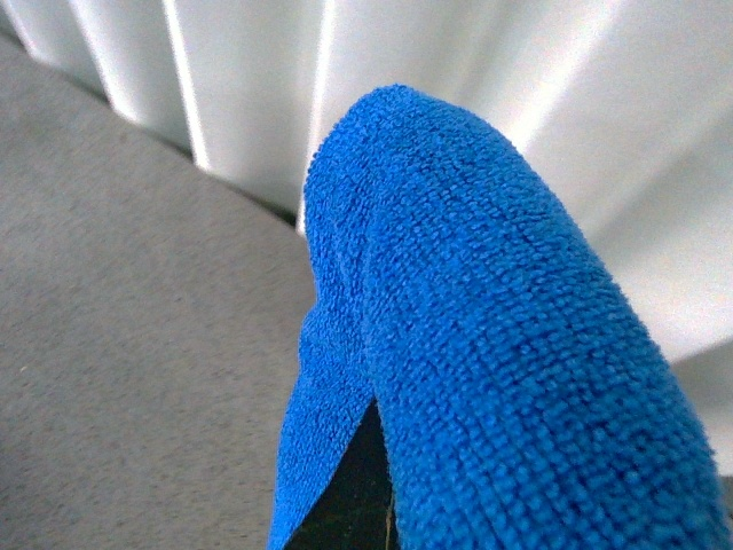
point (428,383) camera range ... 0.06 m
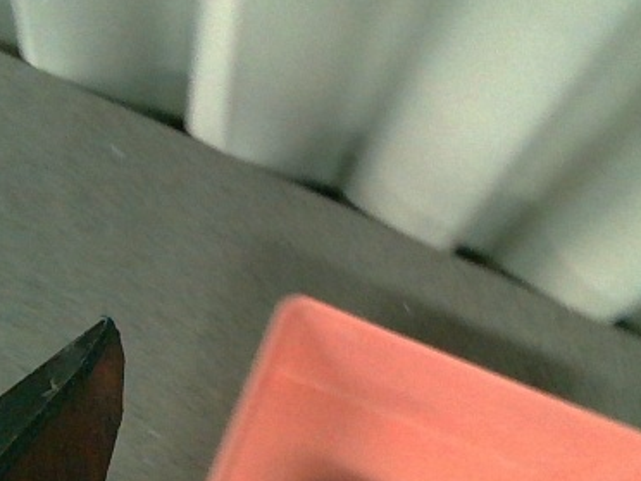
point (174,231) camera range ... 0.53 m
